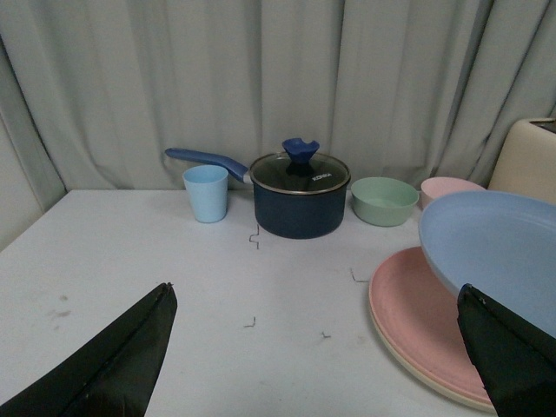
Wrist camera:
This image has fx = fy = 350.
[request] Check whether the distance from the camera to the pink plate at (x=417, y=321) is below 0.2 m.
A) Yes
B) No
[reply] B
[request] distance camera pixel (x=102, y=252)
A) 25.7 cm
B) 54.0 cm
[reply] B
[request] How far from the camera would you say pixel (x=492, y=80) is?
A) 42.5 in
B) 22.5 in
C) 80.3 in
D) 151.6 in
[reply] B
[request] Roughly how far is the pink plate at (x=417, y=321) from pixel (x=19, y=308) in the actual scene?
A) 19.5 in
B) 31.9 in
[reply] A
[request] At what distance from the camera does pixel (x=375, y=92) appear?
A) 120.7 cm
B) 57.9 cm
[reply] B
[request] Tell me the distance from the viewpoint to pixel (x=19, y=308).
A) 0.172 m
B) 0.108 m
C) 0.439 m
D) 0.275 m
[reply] C
